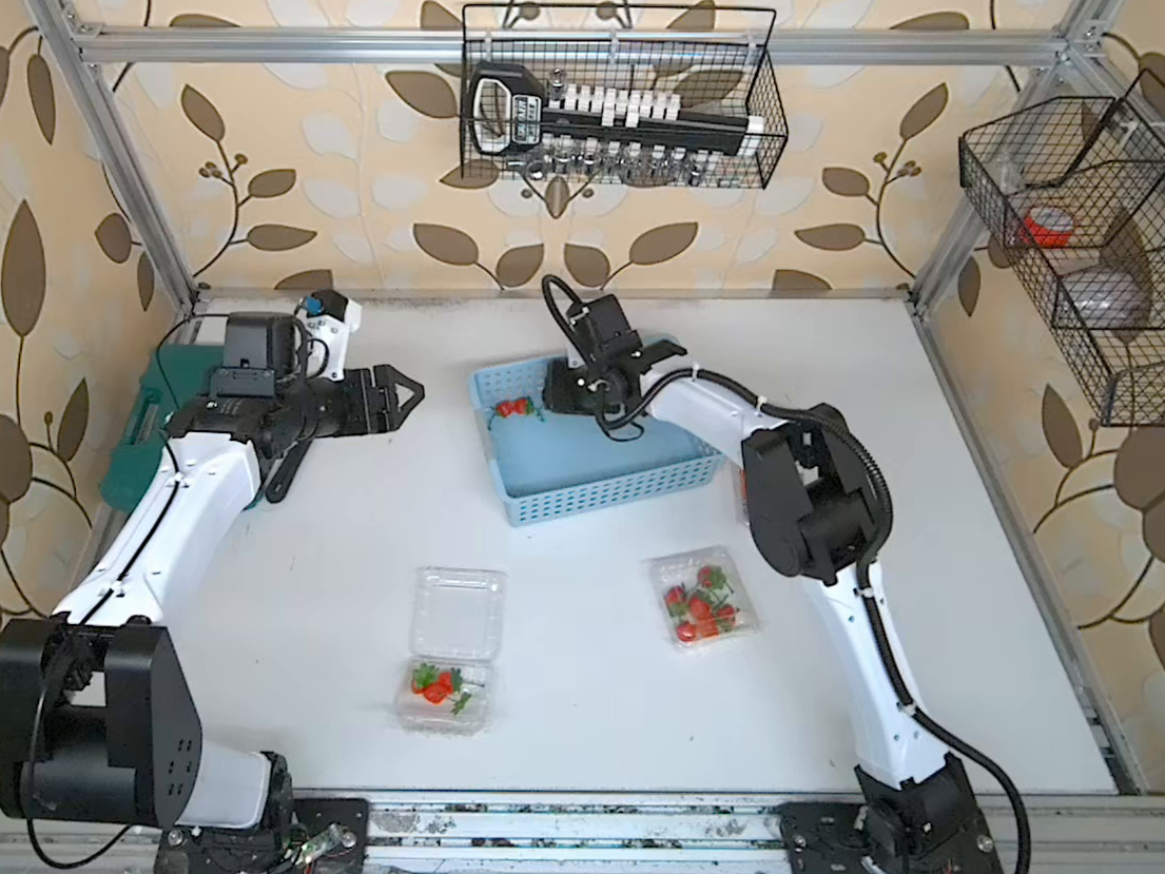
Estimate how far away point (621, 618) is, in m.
0.906
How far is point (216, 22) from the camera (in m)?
0.938
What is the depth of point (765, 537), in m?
0.665
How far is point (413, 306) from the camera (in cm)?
123.5
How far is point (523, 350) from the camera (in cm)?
106.4
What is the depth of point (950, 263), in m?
1.198
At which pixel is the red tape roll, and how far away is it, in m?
(1048, 227), 0.828 m
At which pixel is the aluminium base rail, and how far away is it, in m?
(1073, 845), 0.771 m
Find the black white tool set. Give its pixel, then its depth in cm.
(512, 116), 86.2 cm
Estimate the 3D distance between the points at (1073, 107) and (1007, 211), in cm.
26.2
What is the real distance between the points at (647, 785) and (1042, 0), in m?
0.996
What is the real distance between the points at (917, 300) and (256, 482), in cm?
109.3
